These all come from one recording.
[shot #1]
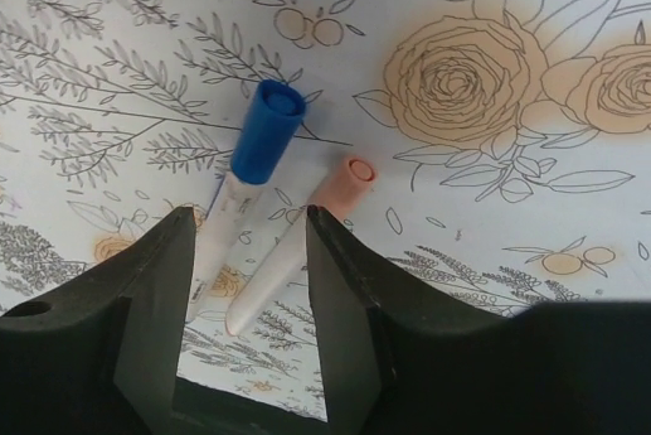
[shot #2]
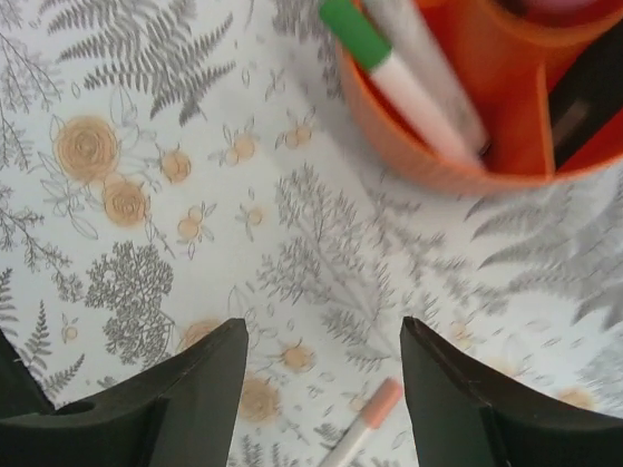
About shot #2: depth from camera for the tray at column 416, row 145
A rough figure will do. Approx. 16 cm.
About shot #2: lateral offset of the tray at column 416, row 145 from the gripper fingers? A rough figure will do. Right 3 cm.
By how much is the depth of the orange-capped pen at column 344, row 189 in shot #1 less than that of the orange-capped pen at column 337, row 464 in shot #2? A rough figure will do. 11 cm.
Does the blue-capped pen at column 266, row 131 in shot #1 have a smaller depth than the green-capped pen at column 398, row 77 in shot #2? Yep.
